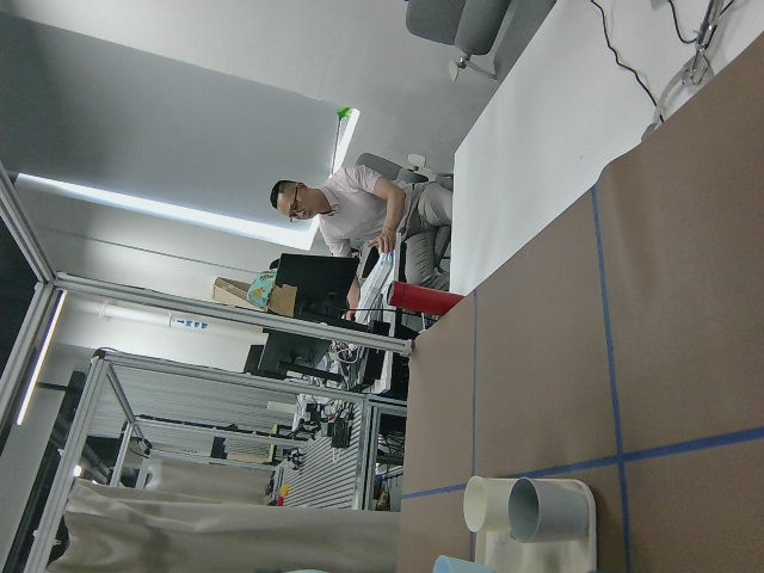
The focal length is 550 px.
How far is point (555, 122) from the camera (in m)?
1.206
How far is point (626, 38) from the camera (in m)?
1.011
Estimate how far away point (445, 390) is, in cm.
122.7
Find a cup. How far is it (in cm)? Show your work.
Pixel: (547, 512)
Edges: (509, 509), (587, 509)
Apparent span = 587 − 509 = 78 px
Real span ≈ 9.7 cm
Distance = focal length × real span ÷ apparent span = 550 × 9.7 ÷ 78 = 68.4 cm
